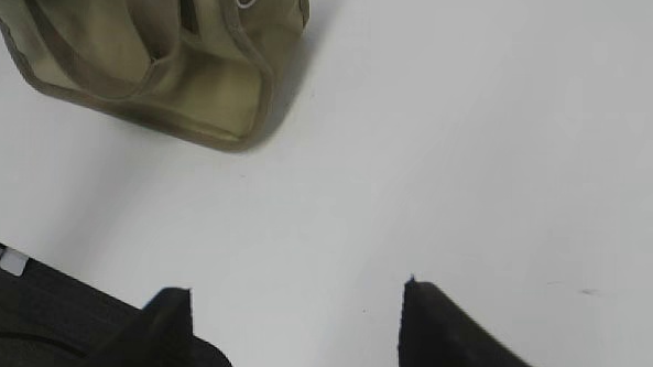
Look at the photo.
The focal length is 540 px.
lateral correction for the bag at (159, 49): left
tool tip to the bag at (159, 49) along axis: 31.9 centimeters
